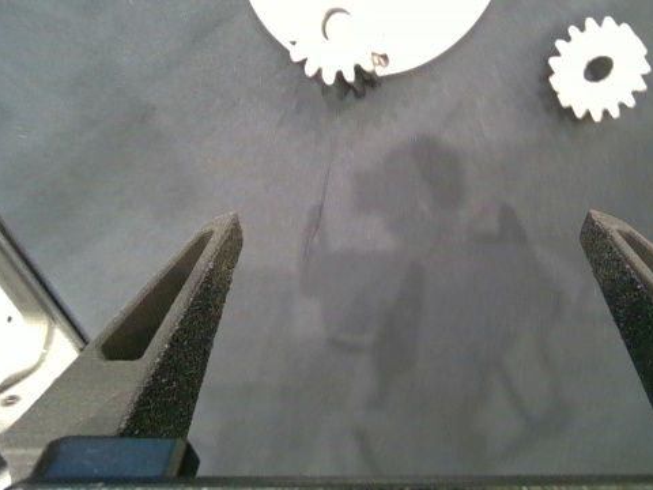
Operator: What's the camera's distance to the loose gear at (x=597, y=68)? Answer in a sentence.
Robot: That's 20.6cm.
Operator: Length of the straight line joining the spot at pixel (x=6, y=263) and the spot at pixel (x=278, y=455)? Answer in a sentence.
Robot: They're about 23.0cm apart.
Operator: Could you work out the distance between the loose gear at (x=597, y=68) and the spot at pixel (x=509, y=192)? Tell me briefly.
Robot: Roughly 7.4cm in a straight line.
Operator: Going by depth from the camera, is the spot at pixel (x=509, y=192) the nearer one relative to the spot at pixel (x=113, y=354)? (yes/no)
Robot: No.
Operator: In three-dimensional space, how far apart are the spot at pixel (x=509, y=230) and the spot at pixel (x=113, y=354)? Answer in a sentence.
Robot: I get 20.3cm.
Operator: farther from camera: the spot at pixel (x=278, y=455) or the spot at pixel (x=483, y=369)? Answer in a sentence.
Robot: The spot at pixel (x=278, y=455) is farther.
